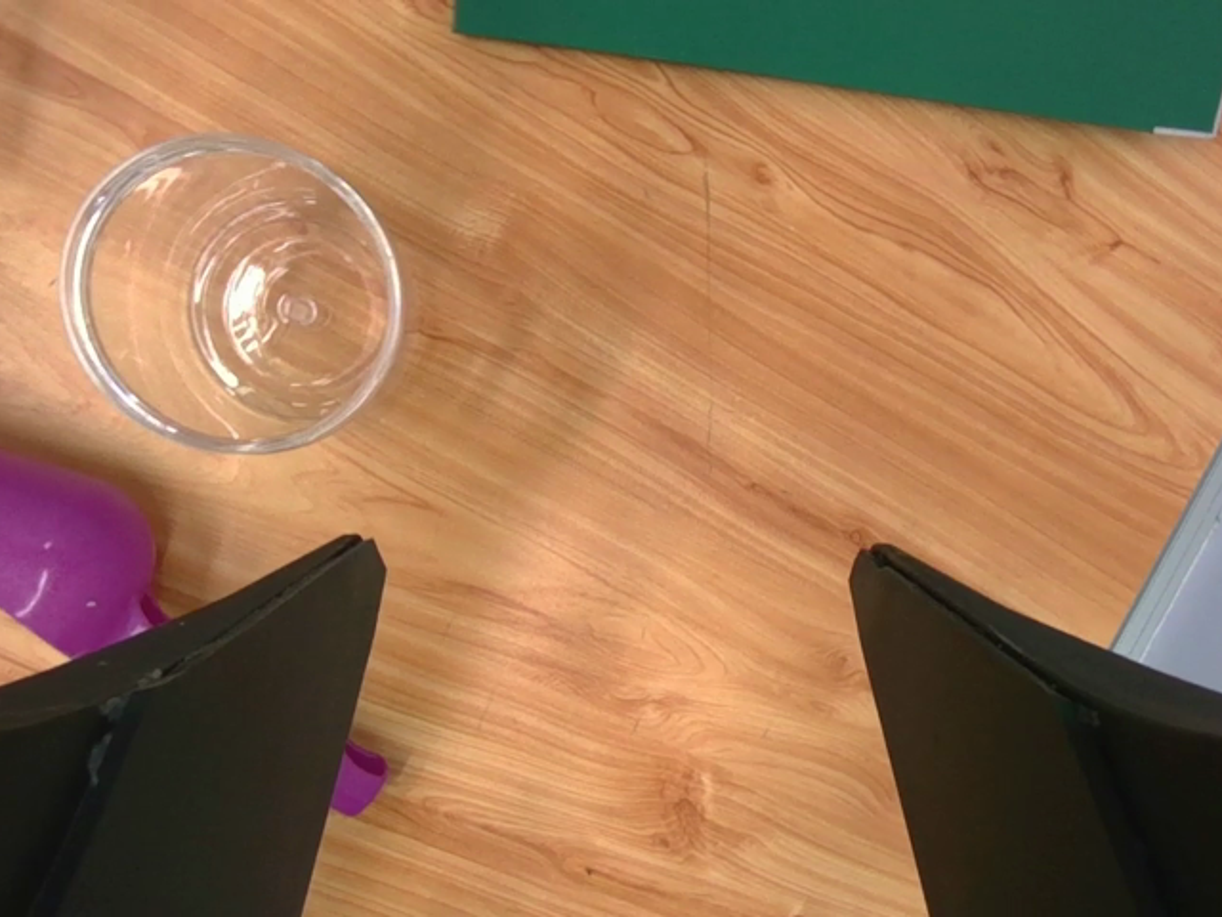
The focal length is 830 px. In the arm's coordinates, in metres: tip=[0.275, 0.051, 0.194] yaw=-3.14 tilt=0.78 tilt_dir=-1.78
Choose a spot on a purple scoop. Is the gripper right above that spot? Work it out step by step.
Purple scoop: at (4, 520)
Where the gripper would land: (525, 441)
Error right in the picture ≈ -0.166 m
Error up in the picture ≈ -0.015 m
Picture right, in the arm's axes = (cos(yaw), sin(yaw)) = (cos(-3.14), sin(-3.14)) = (-1.000, -0.002)
Picture up, in the arm's axes = (-sin(yaw), cos(yaw)) = (0.002, -1.000)
Move = error right · picture right + error up · picture up = -0.166 · (-1.000, -0.002) + (-0.015) · (0.002, -1.000) = (0.166, 0.015) m
Target = tip + move = (0.275, 0.051) + (0.166, 0.015) = (0.441, 0.066) m
Length of the move = √(0.166² + 0.015²) = 0.167 m
Lined up (within 0.02 m)? 0.167 ≥ 0.02, so no
